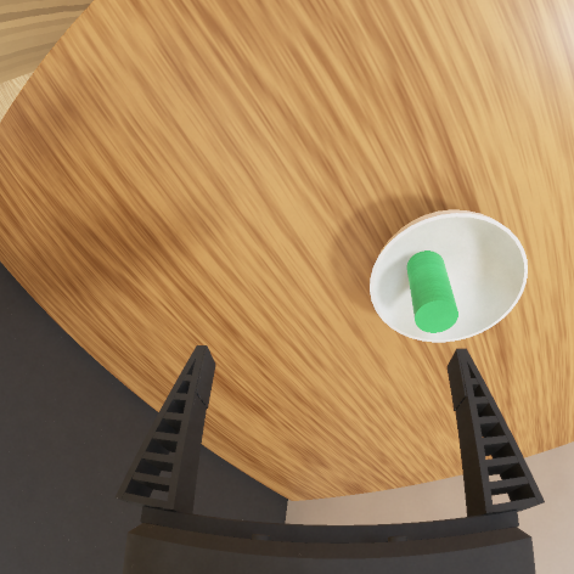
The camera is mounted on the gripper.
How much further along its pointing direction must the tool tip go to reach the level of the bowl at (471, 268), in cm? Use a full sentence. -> The axial distance from the jaws to the bowl at (471, 268) is 16.5 centimetres.
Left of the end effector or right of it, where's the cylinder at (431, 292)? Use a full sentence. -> In this image, the cylinder at (431, 292) sits on the gripper's right.
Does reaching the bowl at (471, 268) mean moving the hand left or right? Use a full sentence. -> In the photo, the bowl at (471, 268) is found to the right of the gripper.
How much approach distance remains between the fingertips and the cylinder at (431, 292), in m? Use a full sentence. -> The axial distance from the jaws to the cylinder at (431, 292) is 0.114 metres.
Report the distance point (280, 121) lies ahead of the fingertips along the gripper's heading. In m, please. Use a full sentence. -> Looking down the gripper's axis, the fingertips are behind point (280, 121) by 0.202 metres.
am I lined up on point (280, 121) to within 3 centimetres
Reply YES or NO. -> NO.
